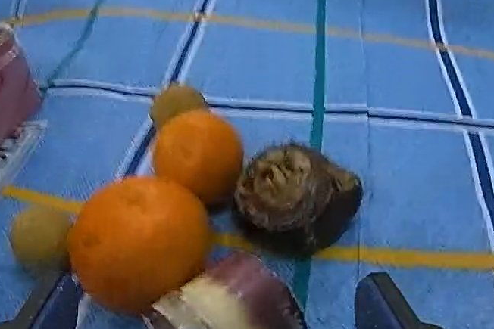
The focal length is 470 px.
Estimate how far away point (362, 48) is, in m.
0.255
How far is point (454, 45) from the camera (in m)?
0.256
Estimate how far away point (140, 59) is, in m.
0.265
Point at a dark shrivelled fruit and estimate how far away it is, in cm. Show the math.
Location: (296, 199)
Endpoints: (242, 173), (346, 231)
Apparent span = sqrt((346 - 242)^2 + (231 - 173)^2) = 119 px
Actual span: about 4.2 cm
Depth = focal length * actual span / apparent span = 470 * 4.2 / 119 = 16.6 cm
